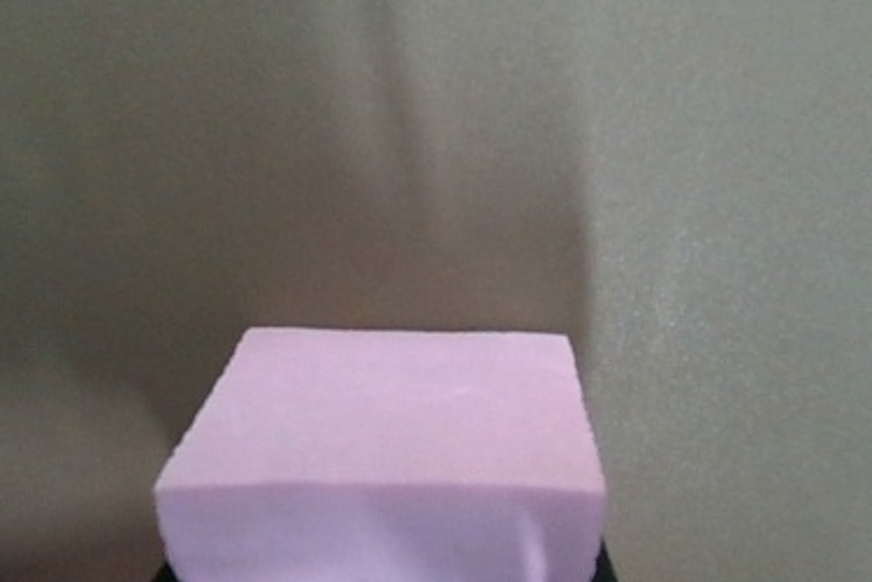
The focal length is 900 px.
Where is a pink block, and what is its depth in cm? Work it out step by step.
Location: (381, 499)
Edge pixels: (172, 564), (592, 564)
Size in the image = 592 − 172 = 420 px
True size ≈ 5.8 cm
Depth = focal length × true size / size in the image = 900 × 5.8 / 420 = 12.4 cm
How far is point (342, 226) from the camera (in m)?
0.171
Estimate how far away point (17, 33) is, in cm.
16.1
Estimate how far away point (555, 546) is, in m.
0.124
